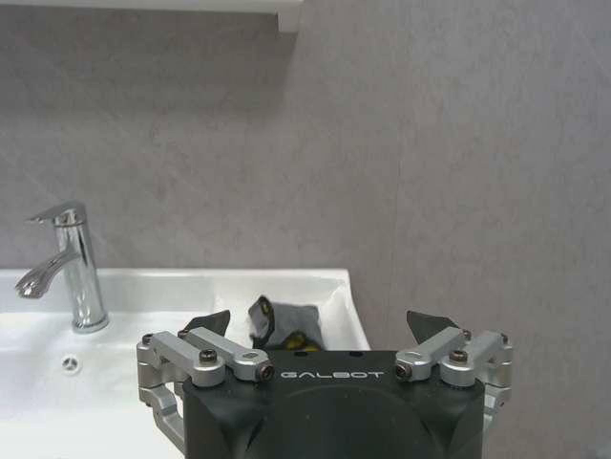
Q1. So how far is the surface at (284, 108) from the surface at (122, 224)? In cm, please.
A1. 31.8

Q2. Distance of the surface at (540, 109) from the lens? In cm, please.
A2. 58.5

Q3. Range to the surface at (124, 220)? In cm, please.
A3. 60.0

